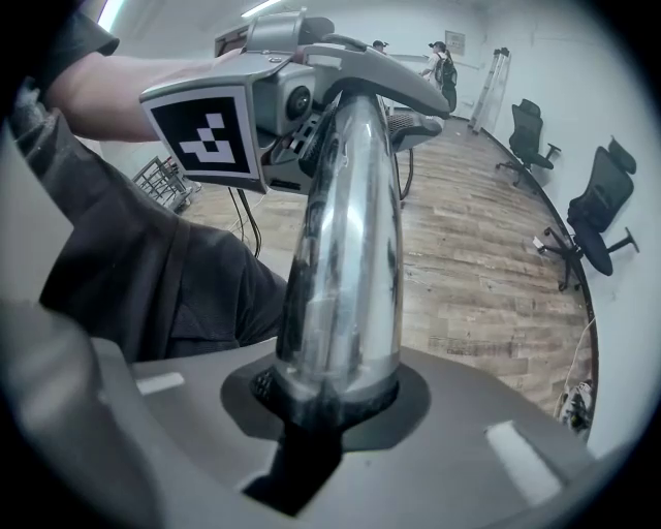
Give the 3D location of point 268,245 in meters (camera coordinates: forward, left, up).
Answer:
(1.208, 0.490, 0.108)

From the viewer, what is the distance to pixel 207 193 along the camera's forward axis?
2.082m

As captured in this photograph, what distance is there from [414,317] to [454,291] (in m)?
0.307

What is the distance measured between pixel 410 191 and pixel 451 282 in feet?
2.856

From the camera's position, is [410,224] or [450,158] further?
[450,158]

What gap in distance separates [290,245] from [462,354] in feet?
4.227

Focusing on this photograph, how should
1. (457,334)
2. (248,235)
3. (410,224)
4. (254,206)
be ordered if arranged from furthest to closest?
(254,206)
(248,235)
(410,224)
(457,334)

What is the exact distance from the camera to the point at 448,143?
1699 millimetres

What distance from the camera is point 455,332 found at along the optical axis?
661 mm

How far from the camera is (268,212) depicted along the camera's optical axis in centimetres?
143.4

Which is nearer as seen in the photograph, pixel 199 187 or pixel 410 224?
pixel 410 224

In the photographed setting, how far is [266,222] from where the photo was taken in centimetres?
135.6

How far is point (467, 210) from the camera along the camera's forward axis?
103.9 cm

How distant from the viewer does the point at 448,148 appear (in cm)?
161.0

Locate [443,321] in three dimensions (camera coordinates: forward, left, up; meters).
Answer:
(0.706, -0.621, -0.343)

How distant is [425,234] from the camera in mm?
1004

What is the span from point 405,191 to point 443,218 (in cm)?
41.4

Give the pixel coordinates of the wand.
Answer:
[347,257]
